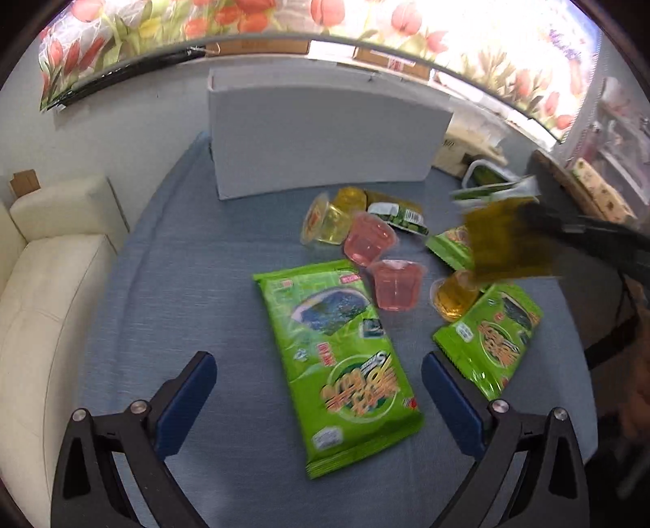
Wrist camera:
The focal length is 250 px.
If only a small saucer is free to put one down on, which would fit on it less easily, the green seaweed snack packet at pixel (355,405) or the pink jelly cup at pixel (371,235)?
a) the pink jelly cup
b) the green seaweed snack packet
b
Which would be harder to squeeze onto a nearly full shelf, the green seaweed snack packet at pixel (355,405) or the pink jelly cup?
a) the green seaweed snack packet
b) the pink jelly cup
a
Viewed upside down, would the green seaweed snack packet at pixel (355,405) look lower in the photo than the pink jelly cup?
a) yes
b) no
b
